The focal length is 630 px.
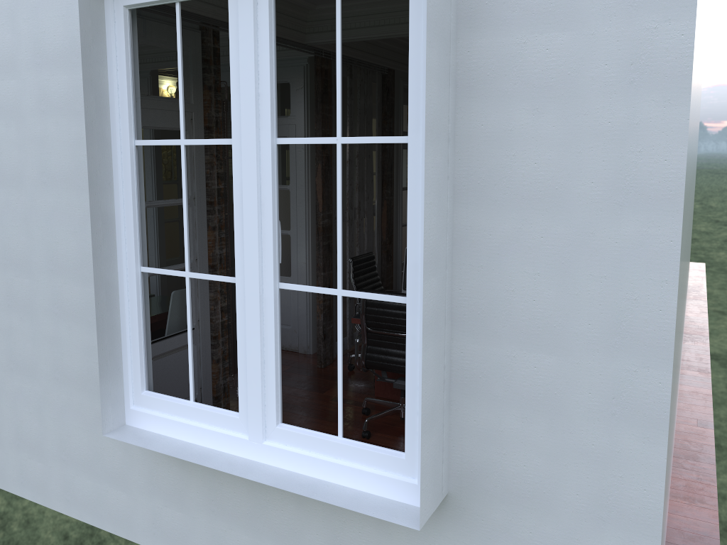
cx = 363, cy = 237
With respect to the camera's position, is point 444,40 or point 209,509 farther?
point 209,509

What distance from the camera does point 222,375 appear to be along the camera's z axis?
4554 millimetres

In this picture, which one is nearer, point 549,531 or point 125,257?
point 549,531

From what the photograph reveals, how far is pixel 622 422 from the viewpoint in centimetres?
197

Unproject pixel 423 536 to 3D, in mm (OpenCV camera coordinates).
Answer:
(224, 1120, 2350)

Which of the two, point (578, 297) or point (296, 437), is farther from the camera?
point (296, 437)

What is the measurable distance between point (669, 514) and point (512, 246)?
2253 millimetres

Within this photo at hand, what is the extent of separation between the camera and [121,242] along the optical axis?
274cm

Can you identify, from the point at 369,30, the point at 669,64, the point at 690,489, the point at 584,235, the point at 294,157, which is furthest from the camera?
the point at 294,157

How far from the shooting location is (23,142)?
10.4ft

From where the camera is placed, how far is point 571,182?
1957mm

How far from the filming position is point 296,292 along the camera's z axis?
237 inches

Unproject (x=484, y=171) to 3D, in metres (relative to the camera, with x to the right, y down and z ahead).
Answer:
(0.40, -0.22, 2.08)

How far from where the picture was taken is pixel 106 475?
3.18 meters

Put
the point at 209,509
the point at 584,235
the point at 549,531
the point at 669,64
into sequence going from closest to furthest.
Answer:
1. the point at 669,64
2. the point at 584,235
3. the point at 549,531
4. the point at 209,509

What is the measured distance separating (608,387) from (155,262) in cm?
290

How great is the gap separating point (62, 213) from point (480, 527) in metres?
2.39

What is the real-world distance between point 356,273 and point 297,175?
1.13 m

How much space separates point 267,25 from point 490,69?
82 centimetres

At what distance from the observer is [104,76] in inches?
104

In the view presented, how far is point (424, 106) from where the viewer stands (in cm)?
201

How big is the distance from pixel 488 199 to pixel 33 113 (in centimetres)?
235

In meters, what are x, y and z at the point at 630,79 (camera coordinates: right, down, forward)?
(0.78, -0.47, 1.85)
